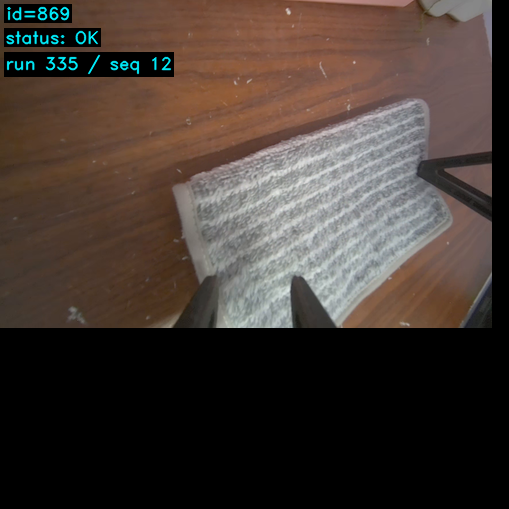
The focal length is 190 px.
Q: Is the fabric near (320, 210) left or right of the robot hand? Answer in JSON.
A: {"estimate": "right"}
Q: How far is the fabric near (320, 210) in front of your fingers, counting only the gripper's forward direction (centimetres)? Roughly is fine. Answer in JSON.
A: {"estimate_cm": 5}
